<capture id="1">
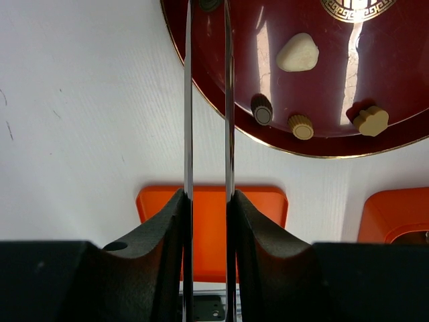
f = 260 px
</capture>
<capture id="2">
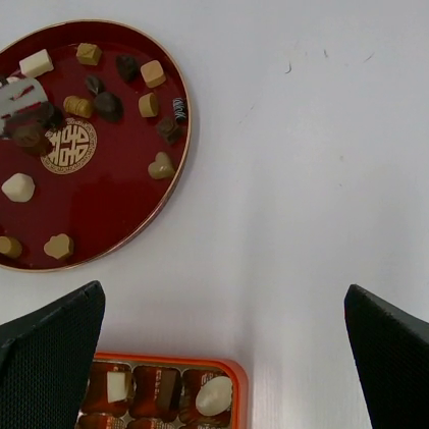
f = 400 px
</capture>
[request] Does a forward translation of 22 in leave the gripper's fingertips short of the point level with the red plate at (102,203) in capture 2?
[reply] No.
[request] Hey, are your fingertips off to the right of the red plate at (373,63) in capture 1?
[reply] No.
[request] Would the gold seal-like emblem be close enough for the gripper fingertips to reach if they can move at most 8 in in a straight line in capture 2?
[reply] No.
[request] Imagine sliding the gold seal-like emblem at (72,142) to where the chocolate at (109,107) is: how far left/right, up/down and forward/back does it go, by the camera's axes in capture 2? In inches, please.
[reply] 1.8 in to the right, then 1.4 in up, then 0.5 in back.
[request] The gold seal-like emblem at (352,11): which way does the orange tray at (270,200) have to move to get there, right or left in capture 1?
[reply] Right.
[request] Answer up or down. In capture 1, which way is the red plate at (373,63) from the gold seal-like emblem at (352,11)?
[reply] Down.
